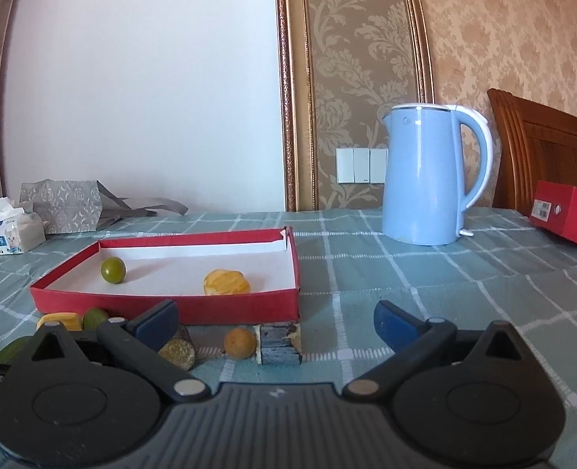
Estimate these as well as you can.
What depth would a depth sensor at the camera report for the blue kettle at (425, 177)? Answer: 44.2cm.
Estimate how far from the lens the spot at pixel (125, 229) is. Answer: 59.2cm.
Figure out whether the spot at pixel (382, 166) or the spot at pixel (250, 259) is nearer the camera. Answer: The spot at pixel (250, 259).
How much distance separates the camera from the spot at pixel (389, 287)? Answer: 32.7cm.
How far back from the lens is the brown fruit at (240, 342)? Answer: 21.7cm.
